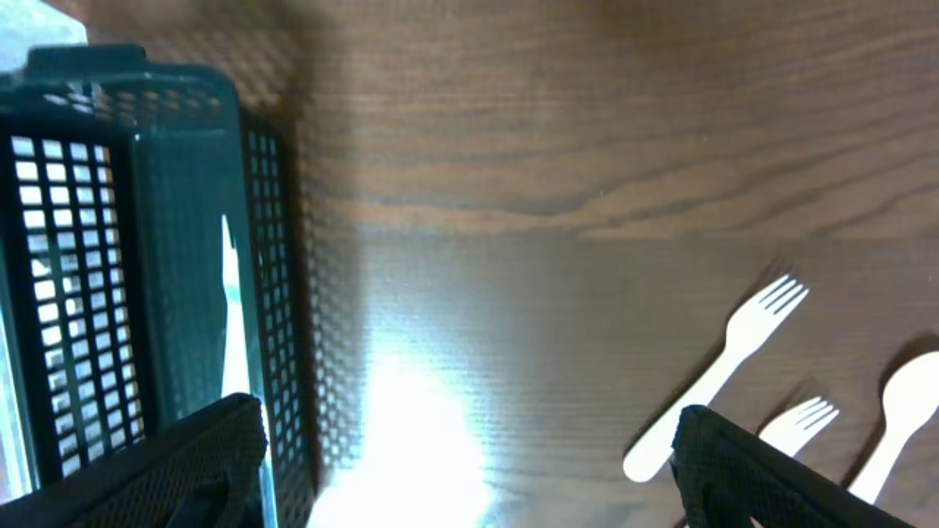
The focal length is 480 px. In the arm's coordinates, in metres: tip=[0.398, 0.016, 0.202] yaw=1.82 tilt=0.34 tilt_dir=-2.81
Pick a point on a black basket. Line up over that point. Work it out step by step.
Black basket: at (138, 156)
Where the gripper would land: (476, 286)
Offset right in the picture ~ -0.217 m
Offset up in the picture ~ 0.081 m
Picture right, in the arm's axes = (cos(yaw), sin(yaw)) = (cos(1.82), sin(1.82)) = (-0.247, 0.969)
Picture up, in the arm's axes = (-sin(yaw), cos(yaw)) = (-0.969, -0.247)
Move = offset right * picture right + offset up * picture up = -0.217 * (-0.247, 0.969) + 0.081 * (-0.969, -0.247) = (-0.025, -0.230) m
New position = tip + move = (0.398, 0.016) + (-0.025, -0.230) = (0.373, -0.214) m
Distance to move = sqrt((-0.025)**2 + (-0.230)**2) = 0.231 m
Already lined up (within 0.02 m)? 0.231 >= 0.02, so no
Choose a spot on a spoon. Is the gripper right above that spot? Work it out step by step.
Spoon: at (911, 395)
Where the gripper would land: (476, 286)
Offset right in the picture ~ 0.274 m
Offset up in the picture ~ -0.064 m
Picture right, in the arm's axes = (cos(yaw), sin(yaw)) = (cos(1.82), sin(1.82)) = (-0.247, 0.969)
Picture up, in the arm's axes = (-sin(yaw), cos(yaw)) = (-0.969, -0.247)
Move = offset right * picture right + offset up * picture up = 0.274 * (-0.247, 0.969) + (-0.064) * (-0.969, -0.247) = (-0.006, 0.281) m
New position = tip + move = (0.398, 0.016) + (-0.006, 0.281) = (0.392, 0.297) m
Distance to move = sqrt((-0.006)**2 + 0.281**2) = 0.281 m
Lined up (within 0.02 m)? 0.281 >= 0.02, so no
